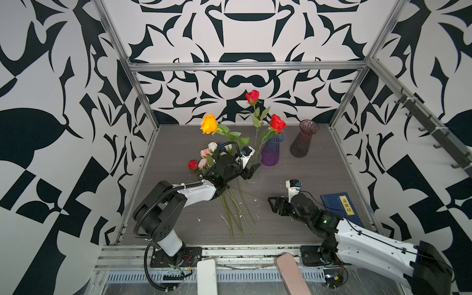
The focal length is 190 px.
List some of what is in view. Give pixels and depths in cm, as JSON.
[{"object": "purple blue glass vase", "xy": [269, 153], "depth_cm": 107.2}, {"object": "white phone-like device", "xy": [206, 278], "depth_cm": 66.3}, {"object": "dark maroon glass vase", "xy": [300, 146], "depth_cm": 101.7}, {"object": "grey hook rack rail", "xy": [452, 142], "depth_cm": 55.9}, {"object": "pink phone-like device", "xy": [286, 264], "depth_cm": 71.7}, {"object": "small circuit board", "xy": [332, 277], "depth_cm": 71.9}]
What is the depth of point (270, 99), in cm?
114.7
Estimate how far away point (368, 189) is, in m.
0.956
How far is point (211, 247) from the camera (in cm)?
78.7
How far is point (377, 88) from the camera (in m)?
0.903
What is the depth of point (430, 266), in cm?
46.2
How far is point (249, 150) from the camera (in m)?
0.745
